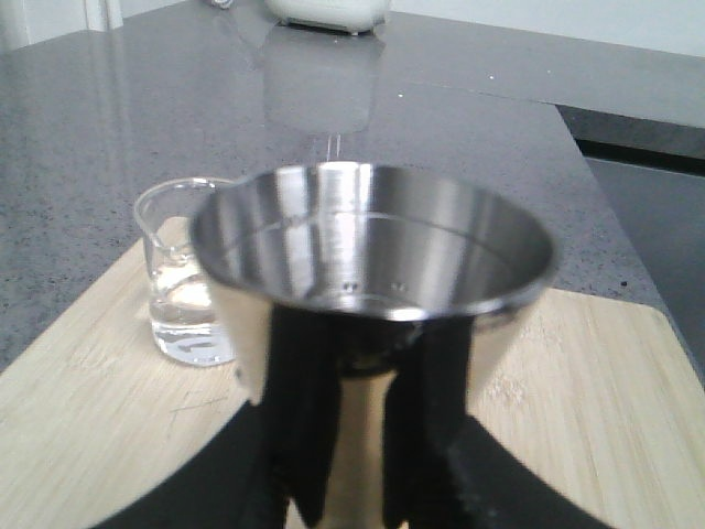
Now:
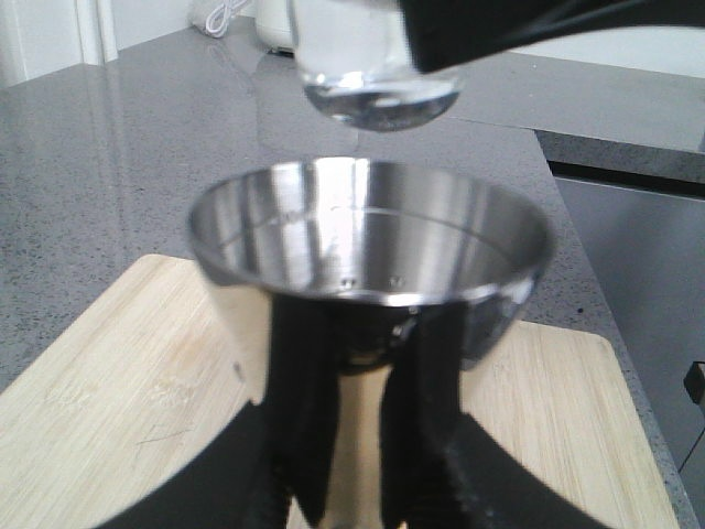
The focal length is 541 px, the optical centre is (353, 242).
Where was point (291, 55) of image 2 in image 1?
[301, 28]
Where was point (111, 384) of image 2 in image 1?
[139, 348]
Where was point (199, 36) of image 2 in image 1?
[206, 7]
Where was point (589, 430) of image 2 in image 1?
[655, 404]
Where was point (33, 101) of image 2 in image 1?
[38, 65]
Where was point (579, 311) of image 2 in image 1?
[623, 284]
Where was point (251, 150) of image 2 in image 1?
[267, 118]
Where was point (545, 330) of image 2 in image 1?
[595, 301]
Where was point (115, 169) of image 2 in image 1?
[126, 133]
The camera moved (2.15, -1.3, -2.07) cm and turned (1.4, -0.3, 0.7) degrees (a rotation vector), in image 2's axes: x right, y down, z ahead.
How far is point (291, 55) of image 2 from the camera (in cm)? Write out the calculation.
Same point in image 1: (301, 28)
Lens distortion: small
Corrected for the turn = (301, 28) rotated by (-1.4, 0.3, -0.7) degrees = (302, 44)
Shift in x = 302 - 291 = 11 px
Pixels from centre = 302 - 353 = -51 px
Depth = (focal length * move right - pixels from centre * move ahead) / shift = (541 * 2.15 - (-51) * (-2.07)) / 11 = (1163.15 - 105.57) / 11 = 1057.58 / 11 = 96.1 cm
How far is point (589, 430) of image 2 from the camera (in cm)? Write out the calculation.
Same point in image 1: (655, 404)
Lens distortion: small
Corrected for the turn = (655, 404) rotated by (-1.4, 0.3, -0.7) degrees = (663, 415)
Shift in x = 663 - 589 = 74 px
Pixels from centre = 663 - 353 = 310 px
Depth = (focal length * move right - pixels from centre * move ahead) / shift = (541 * 2.15 - 310 * (-2.07)) / 74 = (1163.15 - (-641.7)) / 74 = 1804.85 / 74 = 24.4 cm
